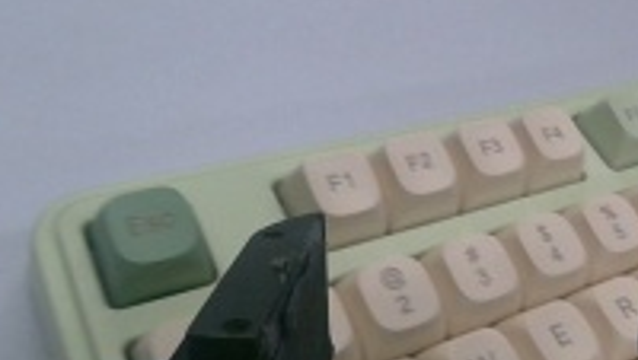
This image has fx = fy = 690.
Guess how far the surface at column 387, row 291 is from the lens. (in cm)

The depth is 12.6 centimetres.

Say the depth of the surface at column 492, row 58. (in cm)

I'd estimate 25.0 centimetres.

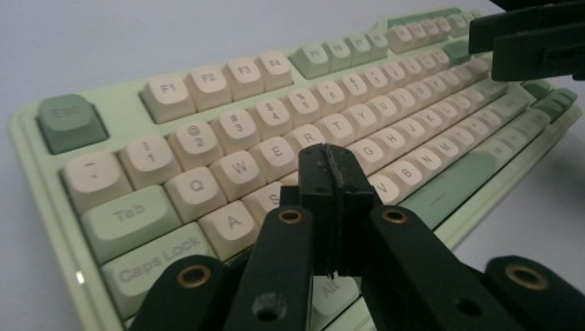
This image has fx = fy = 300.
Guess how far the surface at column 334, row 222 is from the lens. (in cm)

The depth is 7.9 centimetres.

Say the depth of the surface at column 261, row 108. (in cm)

I'd estimate 13.7 centimetres.

